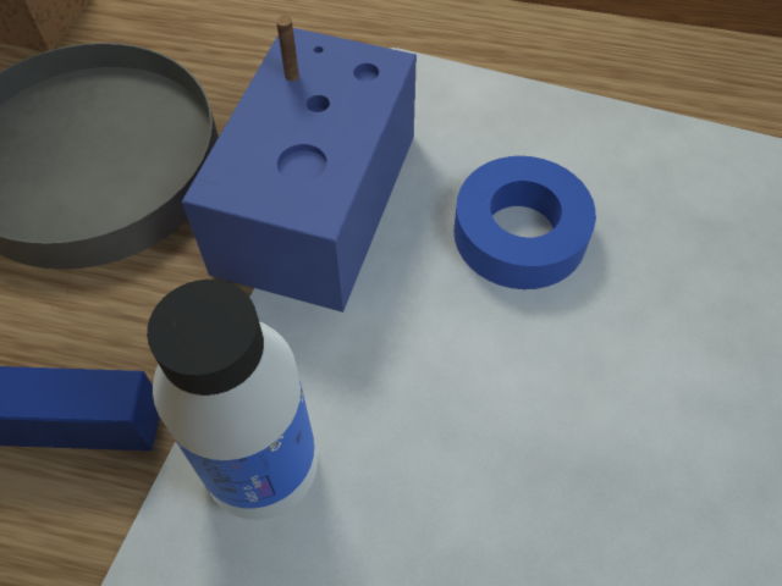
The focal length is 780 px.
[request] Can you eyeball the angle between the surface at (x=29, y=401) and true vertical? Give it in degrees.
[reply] 90
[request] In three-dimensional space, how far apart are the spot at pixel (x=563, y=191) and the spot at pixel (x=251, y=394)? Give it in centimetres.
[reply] 19
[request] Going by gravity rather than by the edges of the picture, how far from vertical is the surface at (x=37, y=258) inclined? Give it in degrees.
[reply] 0
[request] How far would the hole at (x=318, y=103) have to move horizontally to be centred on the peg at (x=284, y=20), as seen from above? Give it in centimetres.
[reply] 2
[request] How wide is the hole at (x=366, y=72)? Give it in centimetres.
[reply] 1
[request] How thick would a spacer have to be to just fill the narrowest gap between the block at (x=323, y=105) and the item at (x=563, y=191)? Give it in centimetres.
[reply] 3
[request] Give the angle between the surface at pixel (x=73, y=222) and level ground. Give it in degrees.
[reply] 0
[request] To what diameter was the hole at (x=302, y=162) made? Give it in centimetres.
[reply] 2
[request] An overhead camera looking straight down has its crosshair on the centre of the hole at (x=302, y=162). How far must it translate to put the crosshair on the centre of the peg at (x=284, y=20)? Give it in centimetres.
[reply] 5
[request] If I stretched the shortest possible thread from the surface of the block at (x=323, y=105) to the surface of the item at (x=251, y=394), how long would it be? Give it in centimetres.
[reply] 5
